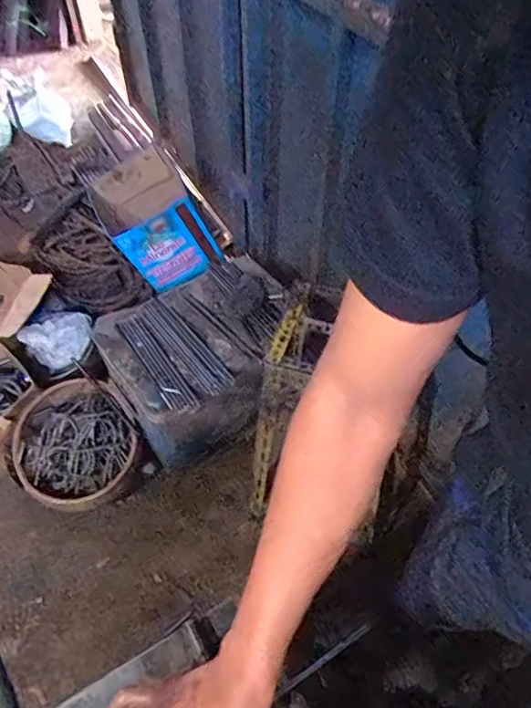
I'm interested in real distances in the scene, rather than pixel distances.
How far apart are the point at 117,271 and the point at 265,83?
825mm

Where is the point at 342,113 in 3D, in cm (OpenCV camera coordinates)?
(17.1, -53.4, 113.6)

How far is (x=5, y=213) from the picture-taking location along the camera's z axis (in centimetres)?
230.8

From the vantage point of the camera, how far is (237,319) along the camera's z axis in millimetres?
1318

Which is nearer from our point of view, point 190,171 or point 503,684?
point 503,684

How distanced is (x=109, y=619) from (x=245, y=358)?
2.299ft

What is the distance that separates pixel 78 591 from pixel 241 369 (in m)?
0.669

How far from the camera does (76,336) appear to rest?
60.38 inches

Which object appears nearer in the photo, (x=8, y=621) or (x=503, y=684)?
(x=503, y=684)

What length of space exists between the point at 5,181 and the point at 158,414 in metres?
1.868

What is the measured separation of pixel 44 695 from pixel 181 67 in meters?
2.347

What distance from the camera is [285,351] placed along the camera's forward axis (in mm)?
1015

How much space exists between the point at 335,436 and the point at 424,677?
98.5 cm

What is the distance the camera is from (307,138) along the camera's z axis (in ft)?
4.744

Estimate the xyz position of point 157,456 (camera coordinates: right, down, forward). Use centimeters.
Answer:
(-29.4, 27.9, 139.3)

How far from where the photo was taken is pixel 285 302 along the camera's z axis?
4.402 ft

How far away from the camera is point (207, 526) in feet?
4.394

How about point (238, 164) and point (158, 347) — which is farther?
point (238, 164)

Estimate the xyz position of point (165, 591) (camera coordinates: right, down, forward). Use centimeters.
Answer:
(-24.6, 58.6, 126.2)

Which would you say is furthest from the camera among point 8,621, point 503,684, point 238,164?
point 238,164

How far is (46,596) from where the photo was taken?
4.039 ft

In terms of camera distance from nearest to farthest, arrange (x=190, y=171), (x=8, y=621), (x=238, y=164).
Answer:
1. (x=8, y=621)
2. (x=238, y=164)
3. (x=190, y=171)

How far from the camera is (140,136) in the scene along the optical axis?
8.737ft
